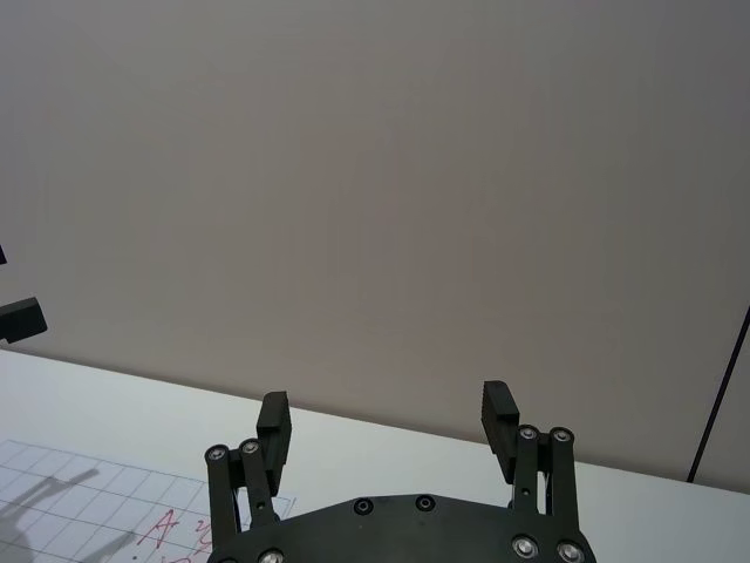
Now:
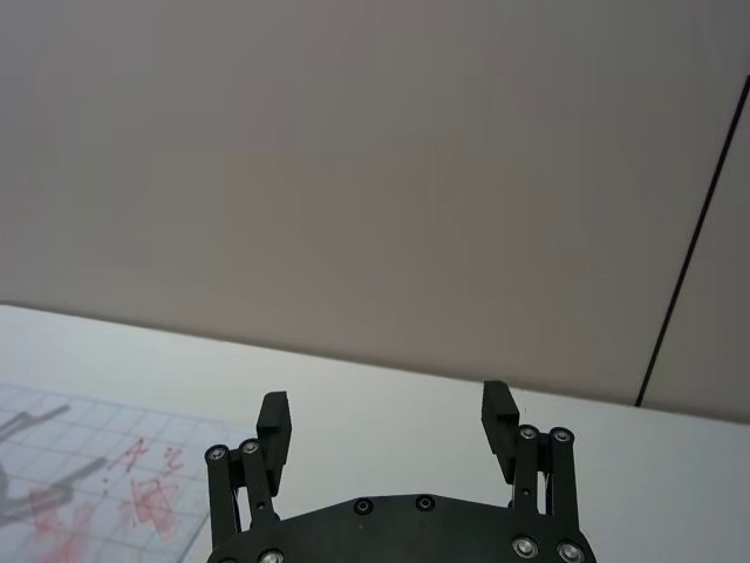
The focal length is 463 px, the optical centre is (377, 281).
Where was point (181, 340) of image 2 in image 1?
[210, 398]
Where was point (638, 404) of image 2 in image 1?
[689, 480]
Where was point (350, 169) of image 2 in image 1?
[392, 232]
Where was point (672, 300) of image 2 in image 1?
[725, 373]
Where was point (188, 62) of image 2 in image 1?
[234, 126]
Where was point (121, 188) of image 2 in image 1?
[159, 244]
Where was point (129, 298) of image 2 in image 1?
[159, 352]
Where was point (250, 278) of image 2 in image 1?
[284, 337]
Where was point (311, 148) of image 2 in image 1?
[353, 211]
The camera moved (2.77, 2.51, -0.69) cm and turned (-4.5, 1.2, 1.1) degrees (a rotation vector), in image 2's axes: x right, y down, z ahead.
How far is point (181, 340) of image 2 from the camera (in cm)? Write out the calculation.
In image 1: (210, 398)
Lens distortion: small
Without the rotation = (210, 398) rotated by (4.5, -1.2, -1.1) degrees = (204, 364)
Shift in y = 364 - 340 = 24 px
Pixels from centre = 364 - 281 = 83 px
Depth = (focal length · move down - pixels from centre · move ahead) / shift = (463 · 2.51 - 83 · (-0.69)) / 24 = (1162.13 - (-57.27)) / 24 = 1219.4 / 24 = 50.8 cm
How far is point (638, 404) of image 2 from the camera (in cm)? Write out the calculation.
In image 1: (689, 480)
Lens distortion: small
Without the rotation = (689, 480) rotated by (4.5, -1.2, -1.1) degrees = (670, 430)
Shift in x = 670 - 638 = 32 px
Pixels from centre = 670 - 377 = 293 px
Depth = (focal length · move right - pixels from centre · move ahead) / shift = (463 · 2.77 - 293 · (-0.69)) / 32 = (1282.51 - (-202.17)) / 32 = 1484.68 / 32 = 46.4 cm
